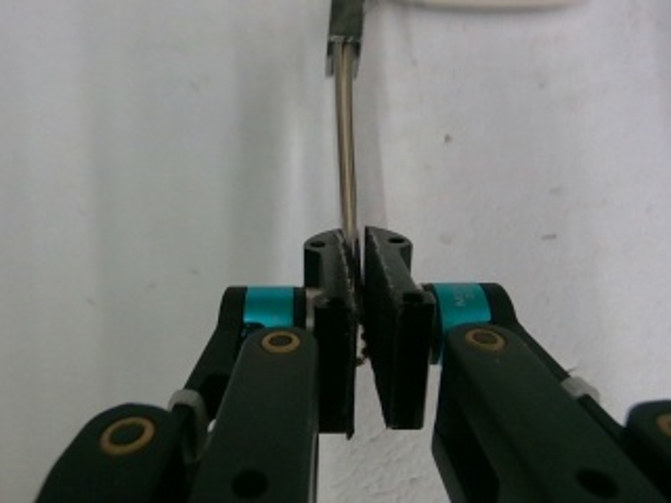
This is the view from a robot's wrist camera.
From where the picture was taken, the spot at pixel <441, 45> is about 151 mm away.
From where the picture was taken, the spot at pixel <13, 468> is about 137 mm away.
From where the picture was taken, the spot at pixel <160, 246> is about 143 mm away.
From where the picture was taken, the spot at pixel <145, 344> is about 141 mm away.
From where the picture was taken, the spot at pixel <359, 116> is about 148 mm away.
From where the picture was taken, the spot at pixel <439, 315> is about 81 mm away.
